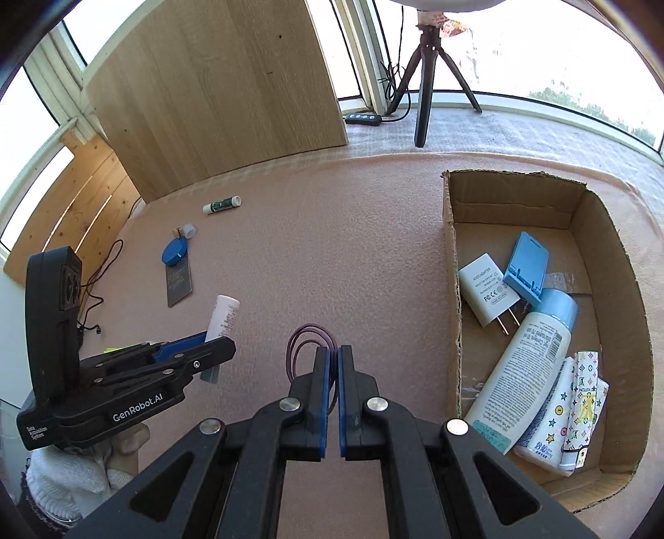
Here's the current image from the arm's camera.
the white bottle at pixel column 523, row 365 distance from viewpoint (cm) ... 13.1
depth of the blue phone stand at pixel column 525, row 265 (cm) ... 16.7
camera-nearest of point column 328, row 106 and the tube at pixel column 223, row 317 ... tube at pixel column 223, row 317
